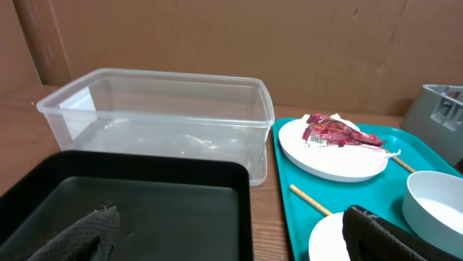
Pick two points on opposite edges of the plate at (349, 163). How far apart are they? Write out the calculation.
Physical span ~ 16.9 cm
Edges: (279, 136), (378, 173)
Apparent span = sqrt((378 - 279)**2 + (173 - 136)**2) = 106 px
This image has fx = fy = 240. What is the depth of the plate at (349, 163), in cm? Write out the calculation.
Depth = focal length * physical span / apparent span = 240 * 16.9 / 106 = 38.3 cm
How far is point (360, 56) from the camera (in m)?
0.550
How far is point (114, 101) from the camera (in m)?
0.471
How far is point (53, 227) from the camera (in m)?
0.265
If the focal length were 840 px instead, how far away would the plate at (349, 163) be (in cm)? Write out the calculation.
Depth = focal length * physical span / apparent span = 840 * 16.9 / 106 = 133.9 cm
